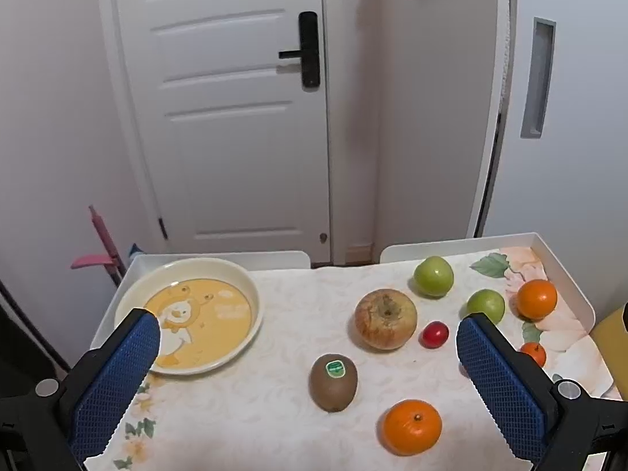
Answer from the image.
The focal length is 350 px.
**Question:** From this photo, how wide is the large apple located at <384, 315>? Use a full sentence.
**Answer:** A gripper closing on the large apple located at <384, 315> needs an opening of about 6.9 centimetres.

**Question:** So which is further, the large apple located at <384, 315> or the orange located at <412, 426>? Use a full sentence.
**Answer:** Of the large apple located at <384, 315> and the orange located at <412, 426>, the one sitting further away is the large apple.

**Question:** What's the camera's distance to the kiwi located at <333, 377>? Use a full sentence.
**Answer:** The kiwi located at <333, 377> has a depth from the camera of 32.3 centimetres.

